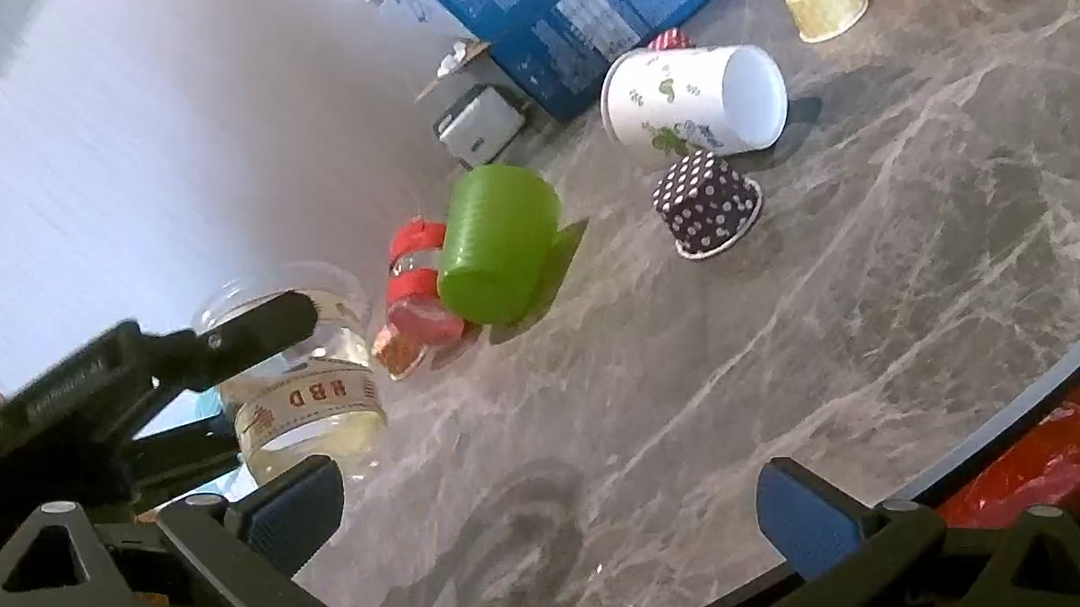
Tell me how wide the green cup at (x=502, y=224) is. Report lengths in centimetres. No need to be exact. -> Approximately 6 centimetres
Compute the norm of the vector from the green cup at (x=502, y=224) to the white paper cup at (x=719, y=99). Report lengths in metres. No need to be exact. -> Approximately 0.15 metres
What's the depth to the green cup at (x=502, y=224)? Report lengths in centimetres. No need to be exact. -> Approximately 39 centimetres
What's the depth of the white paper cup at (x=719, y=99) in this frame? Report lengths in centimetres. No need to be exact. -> Approximately 29 centimetres
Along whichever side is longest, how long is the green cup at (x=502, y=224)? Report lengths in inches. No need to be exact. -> Approximately 4 inches
